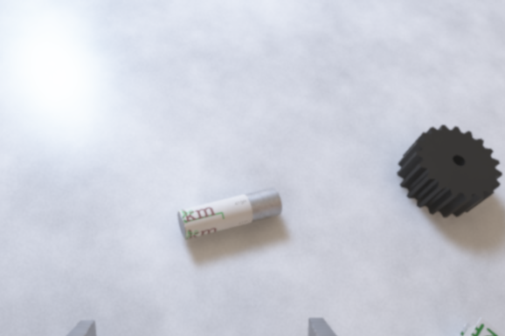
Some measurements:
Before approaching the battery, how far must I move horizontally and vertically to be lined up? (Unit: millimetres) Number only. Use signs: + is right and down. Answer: (12, -42)
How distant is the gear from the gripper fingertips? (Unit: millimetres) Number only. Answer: 152
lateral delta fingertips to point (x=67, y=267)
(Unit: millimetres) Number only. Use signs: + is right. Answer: -62
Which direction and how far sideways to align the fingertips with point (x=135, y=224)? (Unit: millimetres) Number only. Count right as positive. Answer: -34
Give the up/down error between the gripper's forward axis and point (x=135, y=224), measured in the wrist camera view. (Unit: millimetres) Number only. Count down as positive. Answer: -35
